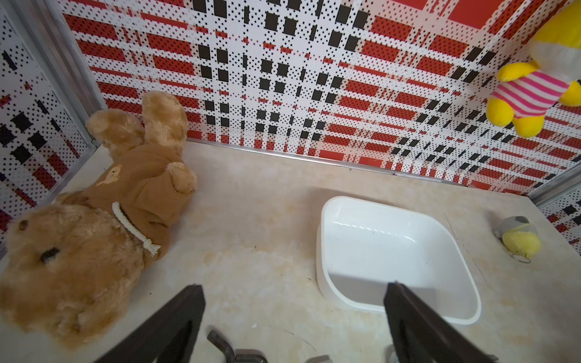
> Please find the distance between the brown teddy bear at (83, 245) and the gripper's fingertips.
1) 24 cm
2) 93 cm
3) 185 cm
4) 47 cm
1
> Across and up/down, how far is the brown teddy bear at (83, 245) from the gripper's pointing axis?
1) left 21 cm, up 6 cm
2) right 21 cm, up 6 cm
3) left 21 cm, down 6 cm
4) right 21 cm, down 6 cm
3
